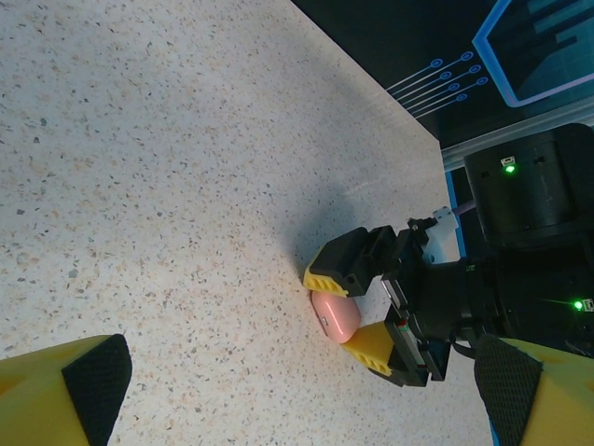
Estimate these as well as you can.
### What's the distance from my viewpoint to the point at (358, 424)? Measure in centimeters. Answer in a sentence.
From the viewpoint of this photo, the point at (358, 424) is 33.7 cm away.

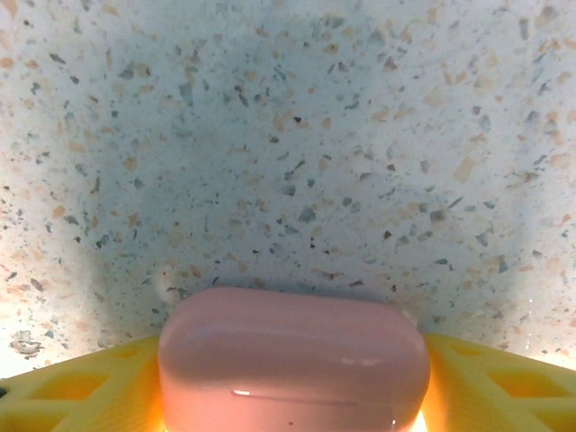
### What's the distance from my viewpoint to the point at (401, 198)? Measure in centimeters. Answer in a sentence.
From the viewpoint of this photo, the point at (401, 198) is 7.7 cm away.

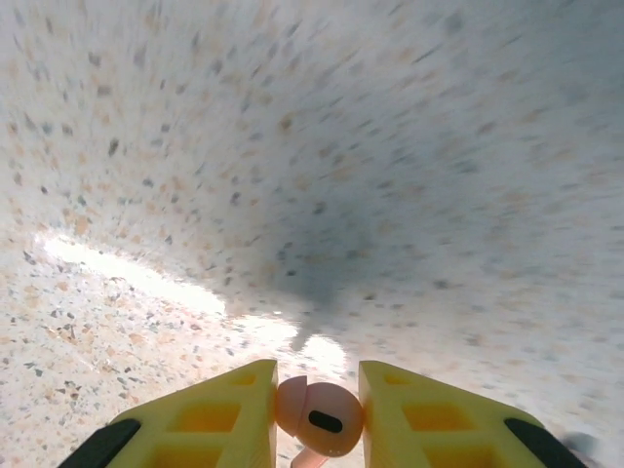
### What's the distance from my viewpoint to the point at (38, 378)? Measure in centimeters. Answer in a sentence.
From the viewpoint of this photo, the point at (38, 378) is 11.8 cm away.

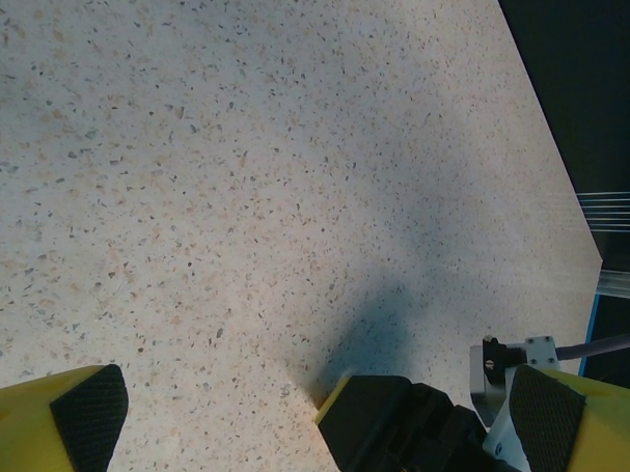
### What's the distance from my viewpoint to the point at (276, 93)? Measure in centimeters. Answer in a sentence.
From the viewpoint of this photo, the point at (276, 93) is 23.1 cm away.

